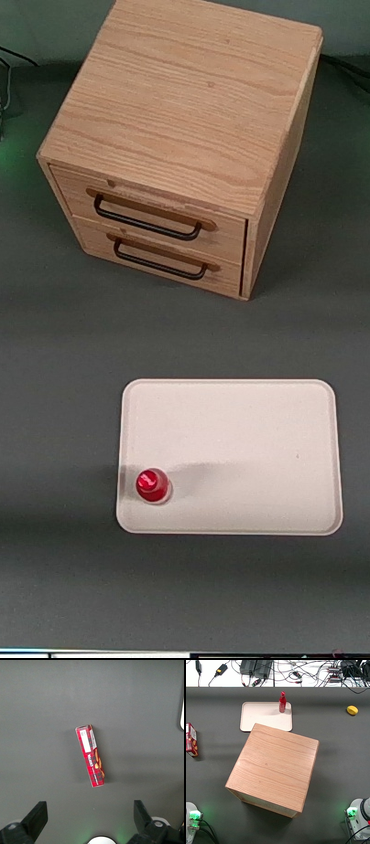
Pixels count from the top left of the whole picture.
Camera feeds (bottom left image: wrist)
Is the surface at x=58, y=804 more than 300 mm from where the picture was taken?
yes
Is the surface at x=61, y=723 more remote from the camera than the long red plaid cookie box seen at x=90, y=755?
yes
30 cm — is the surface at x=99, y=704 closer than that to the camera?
no
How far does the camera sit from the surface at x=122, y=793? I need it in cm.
62.2 cm
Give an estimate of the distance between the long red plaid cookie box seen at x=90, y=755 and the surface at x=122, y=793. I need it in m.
0.245 m
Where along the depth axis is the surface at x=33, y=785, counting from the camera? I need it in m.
0.669 m
